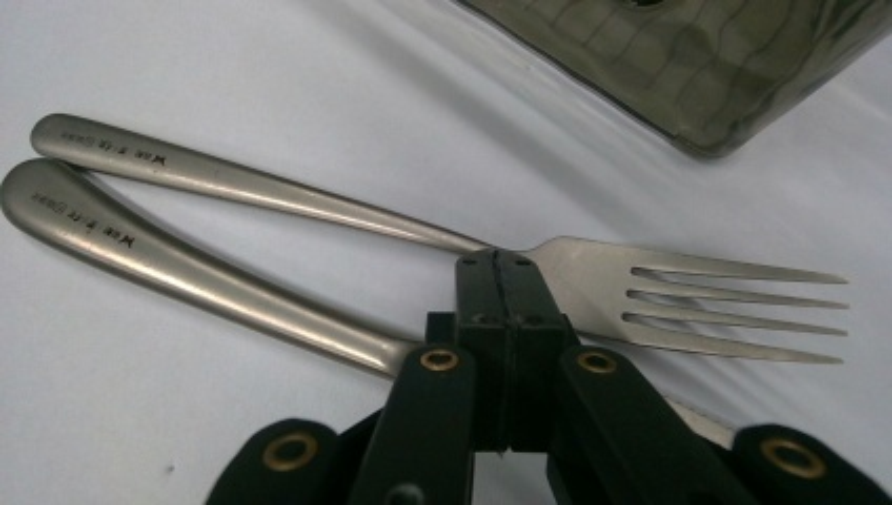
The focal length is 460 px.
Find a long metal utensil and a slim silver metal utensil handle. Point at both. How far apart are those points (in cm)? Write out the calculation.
Long metal utensil: pixel (615, 293), depth ≈ 10.7 cm
Slim silver metal utensil handle: pixel (97, 146), depth ≈ 11.7 cm
Difference in the image plane ≈ 13.5 cm
Depth difference = 11.7 - 10.7 = 1.0 cm
Straight-line distance = sqrt(difference in the image plane^2 + depth difference^2) = sqrt(13.5^2 + 1.0^2) = 13.5 cm
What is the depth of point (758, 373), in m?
0.104
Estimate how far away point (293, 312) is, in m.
0.106
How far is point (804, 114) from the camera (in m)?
0.125
